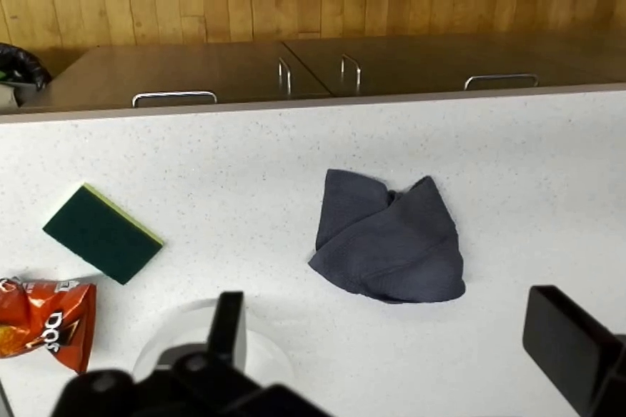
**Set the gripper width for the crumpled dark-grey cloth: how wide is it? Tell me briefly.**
The width across the crumpled dark-grey cloth works out to 17.1 cm.

